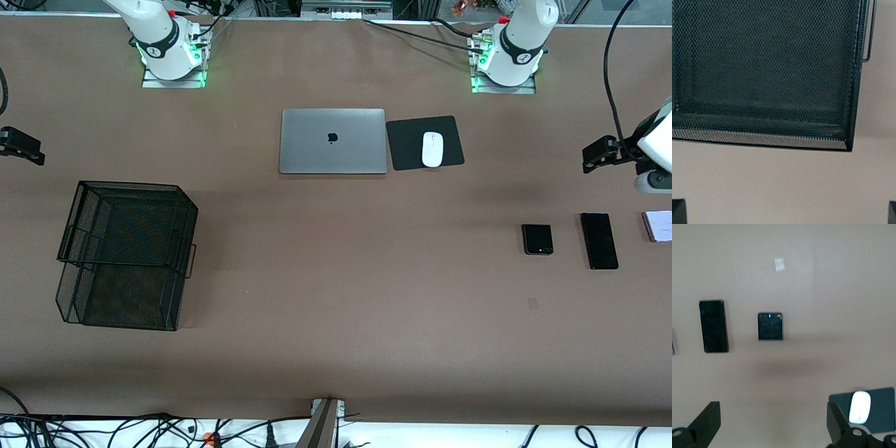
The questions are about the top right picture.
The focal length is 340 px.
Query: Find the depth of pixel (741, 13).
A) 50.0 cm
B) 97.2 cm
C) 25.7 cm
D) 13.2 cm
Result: A)
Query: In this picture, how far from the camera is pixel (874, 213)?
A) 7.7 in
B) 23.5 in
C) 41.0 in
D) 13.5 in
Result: B)
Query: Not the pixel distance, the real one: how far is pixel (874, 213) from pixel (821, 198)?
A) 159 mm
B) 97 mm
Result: B)
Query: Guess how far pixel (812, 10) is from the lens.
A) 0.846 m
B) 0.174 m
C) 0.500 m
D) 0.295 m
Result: C)
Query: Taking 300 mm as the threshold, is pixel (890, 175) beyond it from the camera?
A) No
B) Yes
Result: B)
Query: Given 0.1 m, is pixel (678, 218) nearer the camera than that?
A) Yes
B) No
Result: B)
